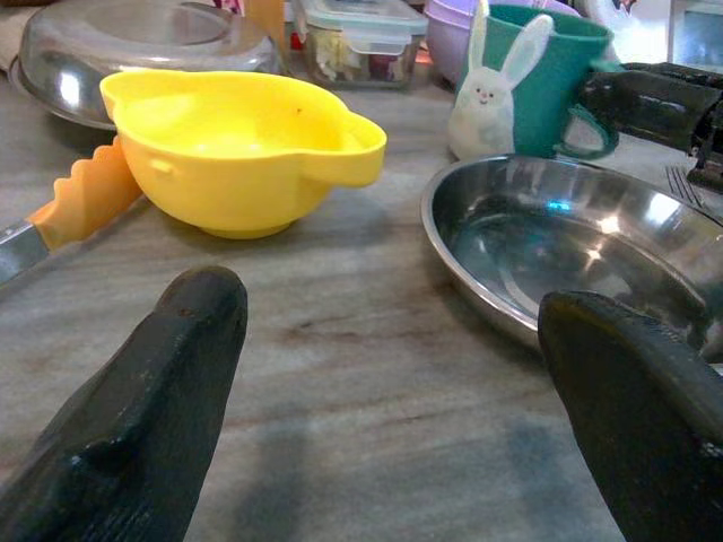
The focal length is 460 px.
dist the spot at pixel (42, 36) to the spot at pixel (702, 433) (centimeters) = 35.0
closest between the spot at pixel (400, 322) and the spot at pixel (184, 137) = spot at pixel (400, 322)
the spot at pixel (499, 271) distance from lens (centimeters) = 22.6
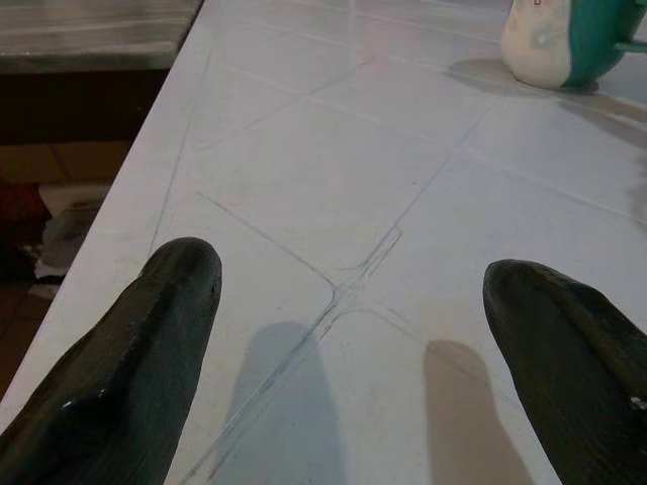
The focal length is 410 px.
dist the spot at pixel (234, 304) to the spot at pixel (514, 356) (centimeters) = 8.4
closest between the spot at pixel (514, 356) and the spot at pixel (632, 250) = spot at pixel (514, 356)
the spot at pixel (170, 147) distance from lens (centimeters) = 21.7
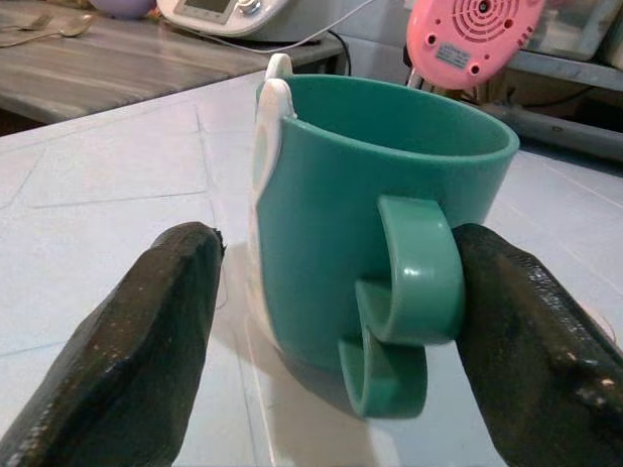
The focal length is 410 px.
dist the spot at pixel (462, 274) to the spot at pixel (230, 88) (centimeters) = 46.8
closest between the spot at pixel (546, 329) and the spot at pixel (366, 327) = spot at pixel (546, 329)
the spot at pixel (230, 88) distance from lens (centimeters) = 49.1
